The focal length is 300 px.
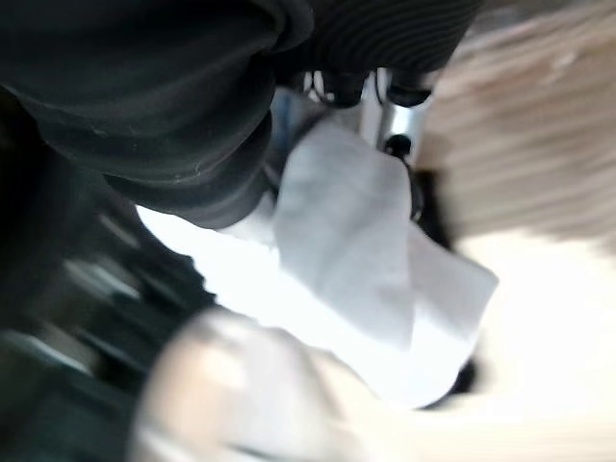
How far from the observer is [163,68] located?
0.161 feet

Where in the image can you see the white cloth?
(359, 252)

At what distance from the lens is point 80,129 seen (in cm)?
6.5

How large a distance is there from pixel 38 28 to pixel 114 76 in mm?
10

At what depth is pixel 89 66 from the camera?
4.6 centimetres

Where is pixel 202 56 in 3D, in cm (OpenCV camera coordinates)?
(-1.5, -3.2, 5.2)

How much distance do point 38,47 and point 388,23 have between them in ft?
0.250

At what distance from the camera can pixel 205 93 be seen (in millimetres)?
60

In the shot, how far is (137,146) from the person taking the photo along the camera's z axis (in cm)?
6.5

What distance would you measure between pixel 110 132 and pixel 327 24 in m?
0.059

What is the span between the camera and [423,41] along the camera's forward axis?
0.086 m

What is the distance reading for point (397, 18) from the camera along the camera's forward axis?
0.254 feet

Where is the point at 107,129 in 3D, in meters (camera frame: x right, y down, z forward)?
(-0.038, -0.024, 0.063)

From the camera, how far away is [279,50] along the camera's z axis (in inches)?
2.65
